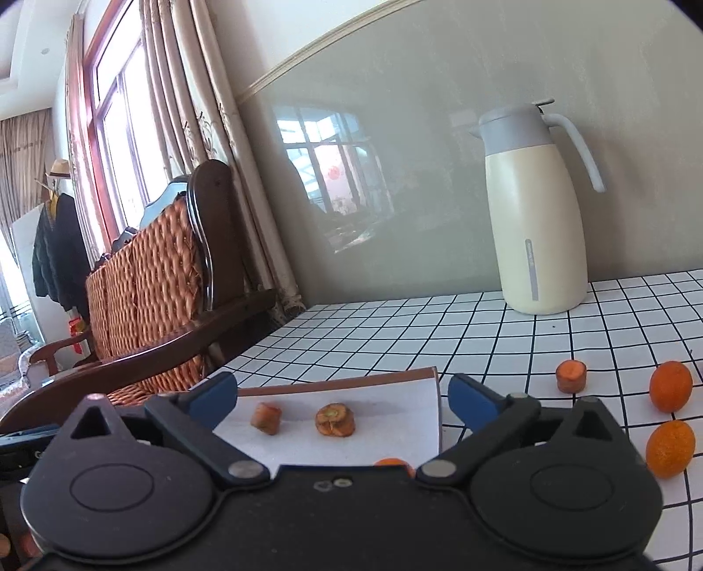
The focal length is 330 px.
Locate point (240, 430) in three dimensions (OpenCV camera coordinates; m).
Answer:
(-0.116, 0.146, 0.331)

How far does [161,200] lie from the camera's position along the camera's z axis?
2.685ft

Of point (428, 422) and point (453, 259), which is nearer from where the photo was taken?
point (428, 422)

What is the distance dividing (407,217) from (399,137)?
0.492 feet

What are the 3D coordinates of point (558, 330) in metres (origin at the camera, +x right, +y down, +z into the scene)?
(0.255, 0.038, 0.330)

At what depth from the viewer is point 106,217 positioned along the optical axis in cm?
157.8

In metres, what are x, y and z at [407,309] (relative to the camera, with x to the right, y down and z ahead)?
(0.106, 0.019, 0.550)

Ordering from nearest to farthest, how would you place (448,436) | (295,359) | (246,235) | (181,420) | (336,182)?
(181,420) < (448,436) < (295,359) < (336,182) < (246,235)

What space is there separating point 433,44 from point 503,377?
0.532 m

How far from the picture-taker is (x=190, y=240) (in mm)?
669

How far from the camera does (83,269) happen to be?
1.655 metres

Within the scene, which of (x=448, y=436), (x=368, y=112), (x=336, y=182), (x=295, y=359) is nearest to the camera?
(x=448, y=436)

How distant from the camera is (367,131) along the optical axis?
1.841ft

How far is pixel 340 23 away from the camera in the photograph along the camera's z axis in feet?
1.629

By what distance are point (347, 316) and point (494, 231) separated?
31.0 centimetres

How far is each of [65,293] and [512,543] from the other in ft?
8.085

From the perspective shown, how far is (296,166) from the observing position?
678 millimetres

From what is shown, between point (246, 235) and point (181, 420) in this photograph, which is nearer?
point (181, 420)

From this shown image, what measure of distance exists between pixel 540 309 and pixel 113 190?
211.5cm

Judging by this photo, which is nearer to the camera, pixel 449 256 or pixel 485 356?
pixel 485 356

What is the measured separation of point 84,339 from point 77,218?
821 mm

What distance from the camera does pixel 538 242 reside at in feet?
1.133

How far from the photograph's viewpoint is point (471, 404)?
4.06 inches
